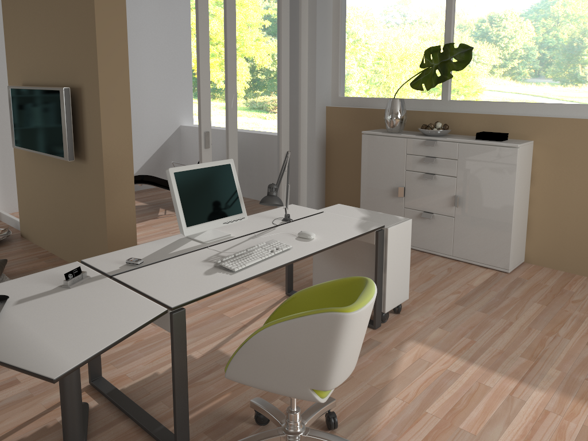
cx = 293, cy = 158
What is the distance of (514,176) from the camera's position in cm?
412

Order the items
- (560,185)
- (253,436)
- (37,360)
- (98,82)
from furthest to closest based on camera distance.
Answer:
(560,185), (98,82), (253,436), (37,360)

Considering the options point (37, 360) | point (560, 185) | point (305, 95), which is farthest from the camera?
point (305, 95)

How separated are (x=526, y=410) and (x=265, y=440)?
133cm

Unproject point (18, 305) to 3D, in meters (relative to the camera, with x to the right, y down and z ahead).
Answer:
(-1.13, 0.60, 2.06)

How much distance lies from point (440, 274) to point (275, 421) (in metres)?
2.43

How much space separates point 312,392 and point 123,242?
260 cm

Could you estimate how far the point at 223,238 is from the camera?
115 inches

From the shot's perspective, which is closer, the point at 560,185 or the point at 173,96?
the point at 560,185

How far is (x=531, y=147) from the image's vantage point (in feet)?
14.2

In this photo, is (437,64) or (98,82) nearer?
(98,82)

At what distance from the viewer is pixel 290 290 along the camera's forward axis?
3.82m

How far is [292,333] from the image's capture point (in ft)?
6.12

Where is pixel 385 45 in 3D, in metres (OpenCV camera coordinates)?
(0.97, -1.19, 5.34)

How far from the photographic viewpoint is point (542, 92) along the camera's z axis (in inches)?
171

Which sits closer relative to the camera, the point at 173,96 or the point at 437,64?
the point at 437,64

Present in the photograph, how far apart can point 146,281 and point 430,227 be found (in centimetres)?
306

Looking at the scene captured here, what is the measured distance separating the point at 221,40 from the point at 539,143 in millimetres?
2968

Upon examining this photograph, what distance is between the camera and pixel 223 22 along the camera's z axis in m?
4.71

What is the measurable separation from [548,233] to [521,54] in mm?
1569

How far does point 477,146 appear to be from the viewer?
4.30m

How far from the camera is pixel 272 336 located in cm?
190

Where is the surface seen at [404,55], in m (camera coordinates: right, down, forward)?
(1.14, -1.06, 5.20)
